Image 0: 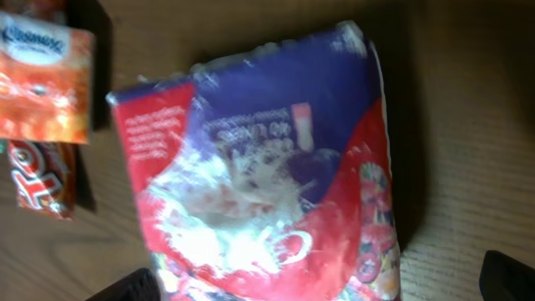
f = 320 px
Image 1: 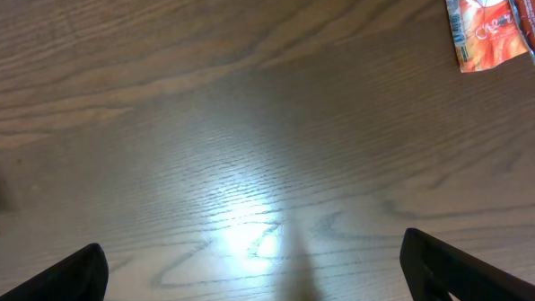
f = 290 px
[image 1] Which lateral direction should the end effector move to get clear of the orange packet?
left
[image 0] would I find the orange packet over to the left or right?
left
